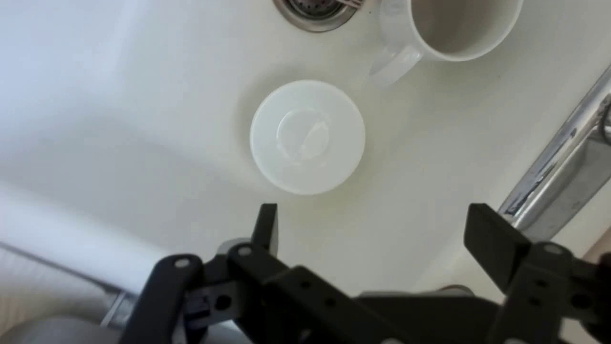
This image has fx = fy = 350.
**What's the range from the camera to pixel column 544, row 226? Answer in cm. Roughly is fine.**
31 cm

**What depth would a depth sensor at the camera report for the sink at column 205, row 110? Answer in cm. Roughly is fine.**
42 cm

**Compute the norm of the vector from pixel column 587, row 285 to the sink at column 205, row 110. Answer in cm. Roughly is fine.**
39 cm

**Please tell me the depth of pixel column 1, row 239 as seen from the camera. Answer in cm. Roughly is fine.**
25 cm

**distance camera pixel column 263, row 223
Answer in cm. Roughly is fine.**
14 cm

